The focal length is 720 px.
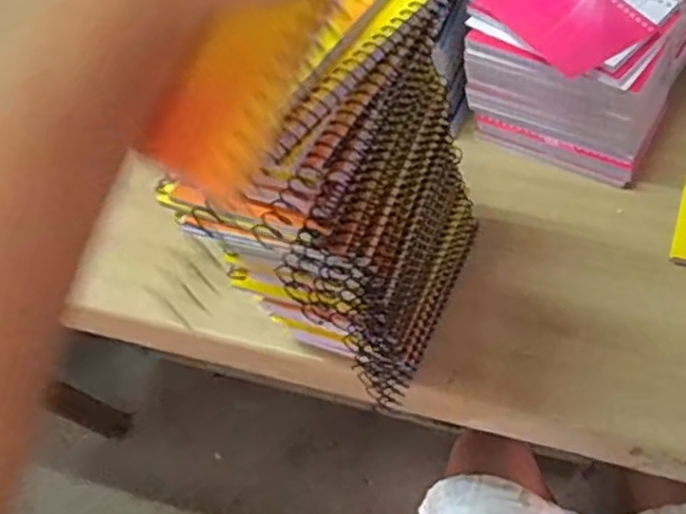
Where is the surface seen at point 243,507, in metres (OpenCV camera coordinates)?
(-0.174, 0.480, 1.451)

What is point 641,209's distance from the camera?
51.8 cm

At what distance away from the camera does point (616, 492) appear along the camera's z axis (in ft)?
2.10

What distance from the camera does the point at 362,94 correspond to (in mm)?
320

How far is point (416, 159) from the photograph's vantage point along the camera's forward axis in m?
0.40

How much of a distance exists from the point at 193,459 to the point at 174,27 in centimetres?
142.5

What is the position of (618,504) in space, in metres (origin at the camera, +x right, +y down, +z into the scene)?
(0.260, 0.237, 0.639)

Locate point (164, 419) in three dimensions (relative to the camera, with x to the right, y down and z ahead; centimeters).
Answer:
(-33.4, 32.6, 156.0)

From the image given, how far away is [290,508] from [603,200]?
1.07m

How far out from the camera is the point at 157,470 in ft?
5.04

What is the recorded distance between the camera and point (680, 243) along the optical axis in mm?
477

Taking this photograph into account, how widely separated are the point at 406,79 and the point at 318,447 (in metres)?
1.17

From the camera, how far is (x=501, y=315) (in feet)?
1.60

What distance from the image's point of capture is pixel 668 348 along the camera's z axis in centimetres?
45.3

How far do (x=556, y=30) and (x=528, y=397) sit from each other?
252 millimetres

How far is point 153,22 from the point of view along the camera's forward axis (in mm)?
191

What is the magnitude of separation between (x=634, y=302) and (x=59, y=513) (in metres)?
1.39
